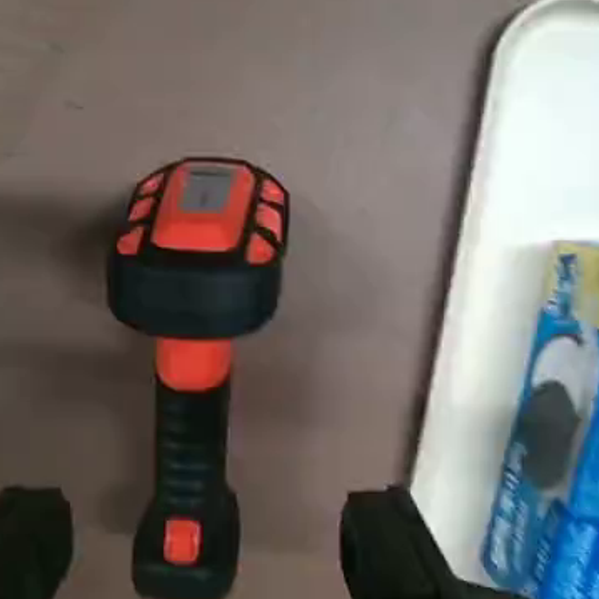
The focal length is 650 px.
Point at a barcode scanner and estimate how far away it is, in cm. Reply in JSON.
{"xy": [194, 276], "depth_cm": 23.6}
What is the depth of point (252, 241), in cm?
25.2
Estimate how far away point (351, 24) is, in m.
0.303
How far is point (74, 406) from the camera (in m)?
0.342
